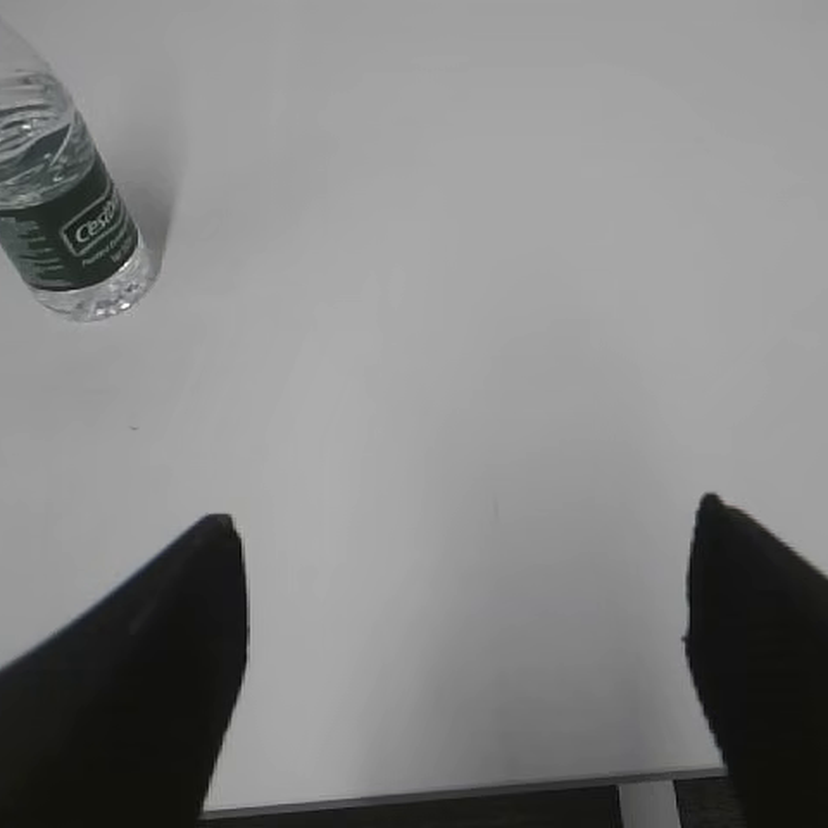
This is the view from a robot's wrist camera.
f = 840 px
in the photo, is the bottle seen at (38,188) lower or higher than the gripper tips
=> Higher.
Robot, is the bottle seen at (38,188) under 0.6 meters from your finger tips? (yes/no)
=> Yes.
